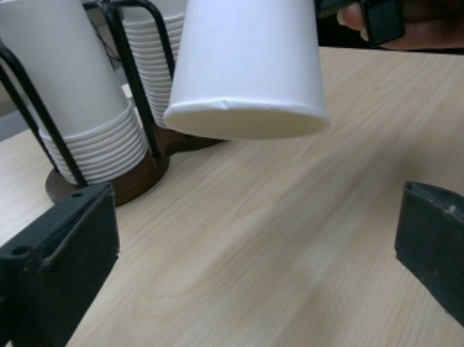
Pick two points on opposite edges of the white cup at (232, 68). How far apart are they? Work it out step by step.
True size ≈ 6.3 cm
Edge pixels: (177, 68), (320, 68)
Apparent size = 320 − 177 = 143 px
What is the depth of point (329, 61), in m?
0.430
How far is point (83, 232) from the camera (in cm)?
7.4
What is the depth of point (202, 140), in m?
0.292
